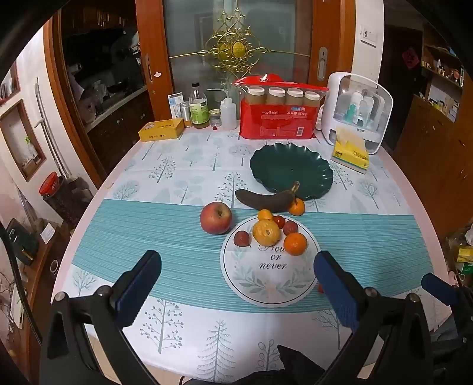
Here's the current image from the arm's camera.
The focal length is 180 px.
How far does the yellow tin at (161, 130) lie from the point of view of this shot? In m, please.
about 0.656 metres
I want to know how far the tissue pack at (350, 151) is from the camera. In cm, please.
about 50.0 centimetres
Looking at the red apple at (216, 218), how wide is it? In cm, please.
about 6.6 centimetres
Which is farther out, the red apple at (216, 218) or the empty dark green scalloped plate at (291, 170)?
the empty dark green scalloped plate
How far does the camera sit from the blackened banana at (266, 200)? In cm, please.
about 38.8 centimetres
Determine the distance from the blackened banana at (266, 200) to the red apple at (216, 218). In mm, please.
about 116 millimetres
